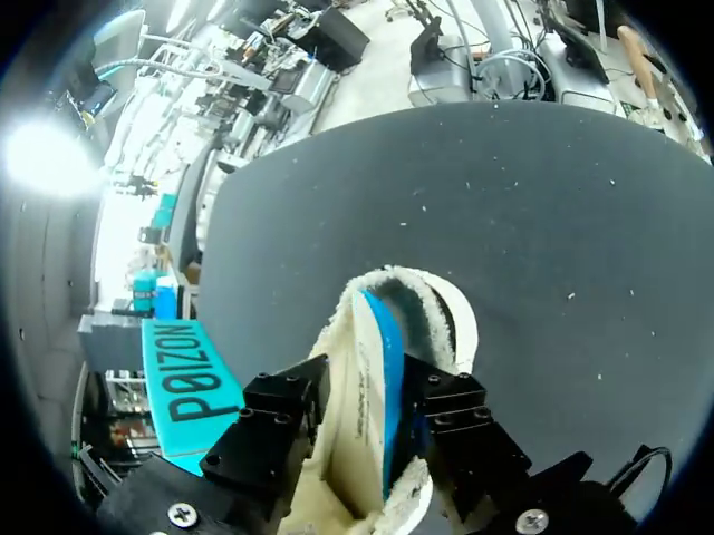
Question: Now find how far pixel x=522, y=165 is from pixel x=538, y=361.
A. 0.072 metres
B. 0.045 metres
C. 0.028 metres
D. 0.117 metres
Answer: D.

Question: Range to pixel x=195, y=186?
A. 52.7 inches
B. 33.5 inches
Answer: B.

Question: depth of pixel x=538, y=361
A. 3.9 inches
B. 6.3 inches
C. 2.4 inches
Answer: A.

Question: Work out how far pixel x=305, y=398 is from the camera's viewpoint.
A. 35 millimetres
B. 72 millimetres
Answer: B.

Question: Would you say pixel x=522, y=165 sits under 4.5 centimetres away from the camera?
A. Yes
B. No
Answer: B.

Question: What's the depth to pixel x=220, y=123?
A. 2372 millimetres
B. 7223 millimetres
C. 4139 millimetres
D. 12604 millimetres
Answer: A.

